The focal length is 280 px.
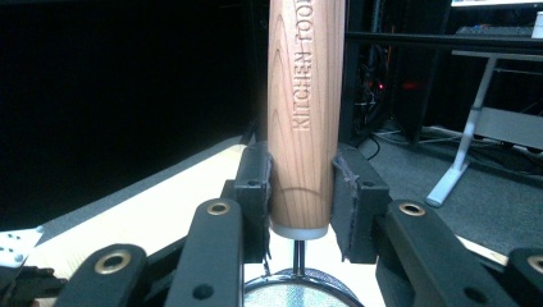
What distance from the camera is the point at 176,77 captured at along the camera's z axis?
1288mm

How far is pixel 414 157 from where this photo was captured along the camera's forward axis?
1.638m

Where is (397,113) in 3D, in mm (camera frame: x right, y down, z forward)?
(856, -271, 1878)

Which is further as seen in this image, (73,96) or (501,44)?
(73,96)

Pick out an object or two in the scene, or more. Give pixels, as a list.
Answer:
- metal mesh ring [301, 291]

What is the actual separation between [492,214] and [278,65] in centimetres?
149.0

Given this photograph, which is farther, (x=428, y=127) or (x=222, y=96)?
(x=428, y=127)

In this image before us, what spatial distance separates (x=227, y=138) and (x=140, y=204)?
3.580ft

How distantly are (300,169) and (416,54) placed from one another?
1.713 m

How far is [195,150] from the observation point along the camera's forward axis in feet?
4.918

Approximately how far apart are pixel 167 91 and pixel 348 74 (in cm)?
93.2

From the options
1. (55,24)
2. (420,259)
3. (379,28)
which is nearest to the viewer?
(420,259)

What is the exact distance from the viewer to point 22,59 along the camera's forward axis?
92.2 cm

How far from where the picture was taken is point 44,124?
3.352ft

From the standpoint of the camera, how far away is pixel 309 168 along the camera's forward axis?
3.56 inches

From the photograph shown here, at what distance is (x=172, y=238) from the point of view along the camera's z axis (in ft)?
1.493

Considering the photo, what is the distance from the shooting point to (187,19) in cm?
123.1

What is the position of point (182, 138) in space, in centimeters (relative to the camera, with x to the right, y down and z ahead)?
(-45.3, -7.4, 142.4)
